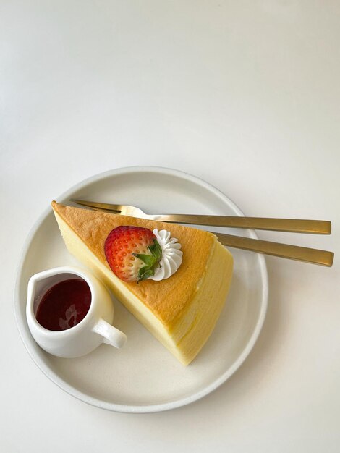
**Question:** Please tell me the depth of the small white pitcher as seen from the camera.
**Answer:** 0.465 m

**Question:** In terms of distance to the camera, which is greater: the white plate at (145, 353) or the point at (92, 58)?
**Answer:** The point at (92, 58)

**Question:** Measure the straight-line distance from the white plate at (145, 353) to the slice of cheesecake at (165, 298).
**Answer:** 0.054 m

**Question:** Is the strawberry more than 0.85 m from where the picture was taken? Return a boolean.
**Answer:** False

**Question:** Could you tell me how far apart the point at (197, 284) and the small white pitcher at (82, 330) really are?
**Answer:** 0.077 m

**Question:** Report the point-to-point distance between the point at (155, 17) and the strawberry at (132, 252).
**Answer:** 0.253 m

